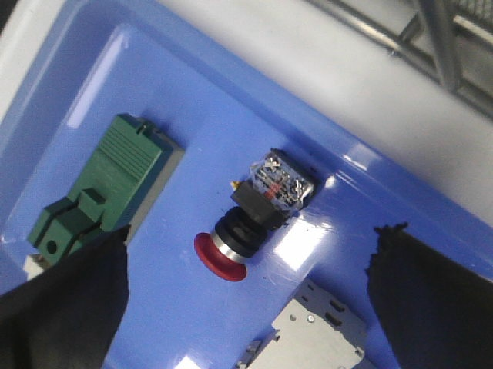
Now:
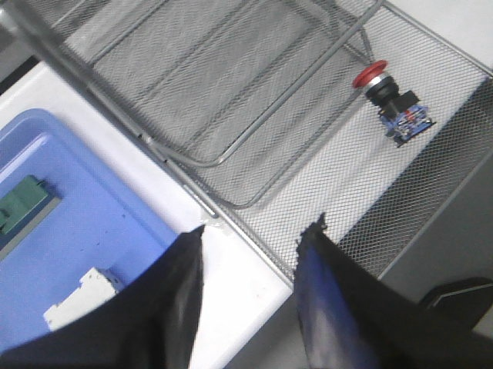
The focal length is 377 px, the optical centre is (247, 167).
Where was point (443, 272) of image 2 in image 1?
out of view
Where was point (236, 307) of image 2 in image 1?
out of view
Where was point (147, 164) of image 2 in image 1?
[337, 52]
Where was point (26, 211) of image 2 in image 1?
[133, 187]
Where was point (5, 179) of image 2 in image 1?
[83, 124]
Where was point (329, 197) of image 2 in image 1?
out of view
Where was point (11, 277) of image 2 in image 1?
[138, 287]
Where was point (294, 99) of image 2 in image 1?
out of view
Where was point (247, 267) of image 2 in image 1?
out of view
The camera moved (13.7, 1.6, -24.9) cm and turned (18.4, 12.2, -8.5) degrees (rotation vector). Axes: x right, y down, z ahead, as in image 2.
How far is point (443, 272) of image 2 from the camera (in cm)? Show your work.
Match in image 1: out of view, so can't triangulate
Depth: about 111.5 cm
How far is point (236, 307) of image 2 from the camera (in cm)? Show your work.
Match in image 1: out of view, so can't triangulate
Depth: about 42.2 cm
